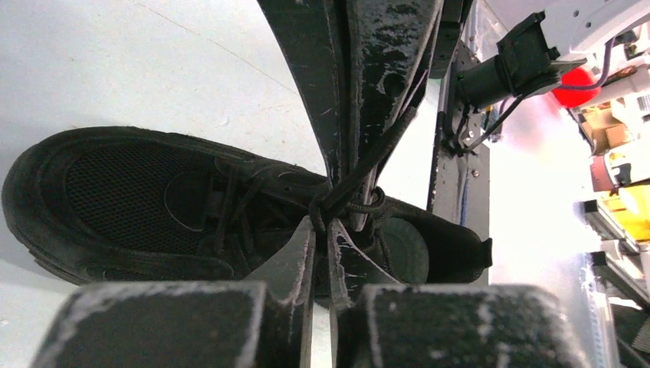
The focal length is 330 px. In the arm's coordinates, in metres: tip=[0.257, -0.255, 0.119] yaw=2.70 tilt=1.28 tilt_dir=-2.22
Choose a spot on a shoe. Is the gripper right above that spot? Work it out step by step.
Shoe: pixel (136, 205)
Spot straight below the gripper: (232, 252)
Error right in the picture ≈ -0.071 m
Error up in the picture ≈ 0.008 m
Picture right, in the arm's axes = (cos(yaw), sin(yaw)) = (cos(2.70), sin(2.70)) = (-0.904, 0.427)
Picture up, in the arm's axes = (-sin(yaw), cos(yaw)) = (-0.427, -0.904)
Move = error right × picture right + error up × picture up = -0.071 × (-0.904, 0.427) + 0.008 × (-0.427, -0.904) = (0.061, -0.038) m
Goal = tip + move = (0.257, -0.255) + (0.061, -0.038) = (0.318, -0.293) m
Length of the move = √(0.061² + (-0.038)²) = 0.072 m
Lined up (within 0.02 m)? 0.072 ≥ 0.02, so no
